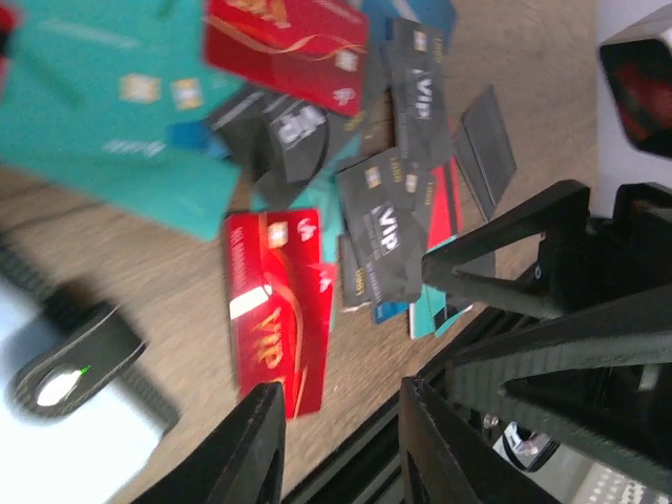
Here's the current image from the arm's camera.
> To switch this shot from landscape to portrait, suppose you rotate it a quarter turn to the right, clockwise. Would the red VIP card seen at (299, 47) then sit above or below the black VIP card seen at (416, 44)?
above
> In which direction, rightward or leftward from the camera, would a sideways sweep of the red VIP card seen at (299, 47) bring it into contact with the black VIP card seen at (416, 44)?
rightward
